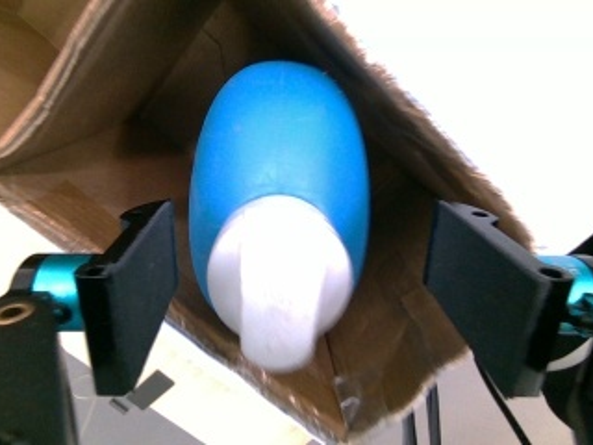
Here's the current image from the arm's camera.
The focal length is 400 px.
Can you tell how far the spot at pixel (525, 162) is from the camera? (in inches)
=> ~11.4 inches
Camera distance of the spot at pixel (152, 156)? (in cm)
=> ~22.0 centimeters
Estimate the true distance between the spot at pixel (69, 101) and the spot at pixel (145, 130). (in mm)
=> ~129 millimeters
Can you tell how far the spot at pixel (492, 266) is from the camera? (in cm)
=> ~8.5 centimeters
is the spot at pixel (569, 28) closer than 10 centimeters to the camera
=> no
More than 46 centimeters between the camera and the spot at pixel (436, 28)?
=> no
